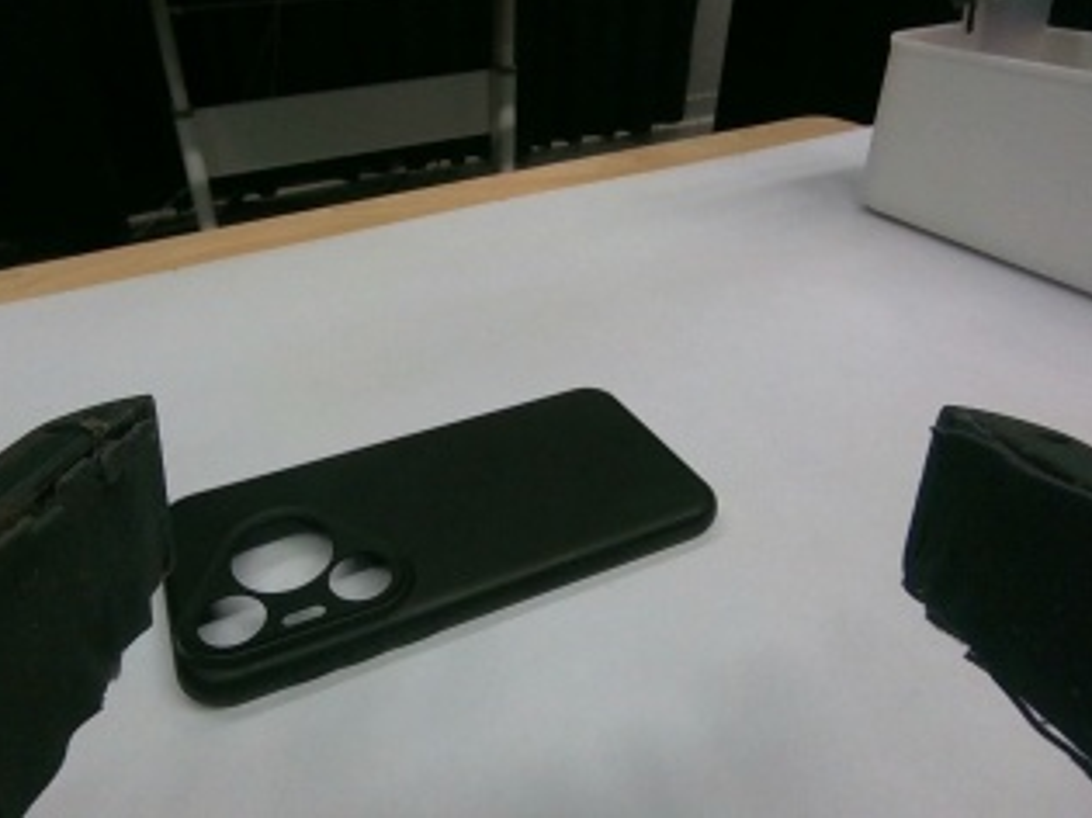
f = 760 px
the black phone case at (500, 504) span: 16.0 cm
